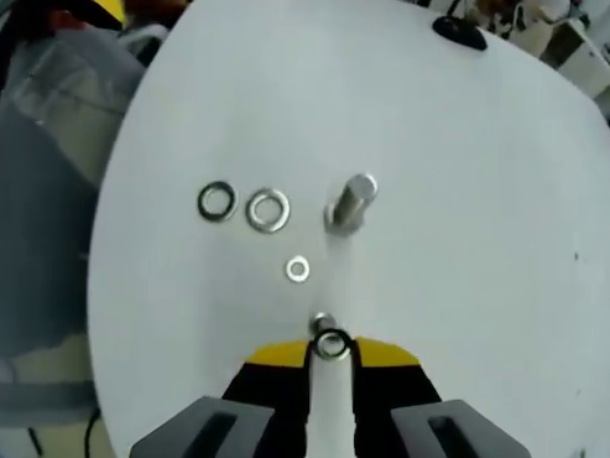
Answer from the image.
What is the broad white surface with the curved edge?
A tabletop
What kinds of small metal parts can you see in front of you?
Bolts and rings or washers
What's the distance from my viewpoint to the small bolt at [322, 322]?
18.3 cm
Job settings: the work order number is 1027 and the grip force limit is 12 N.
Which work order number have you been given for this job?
The work order number is 1027.
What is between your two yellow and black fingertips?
A small round ring
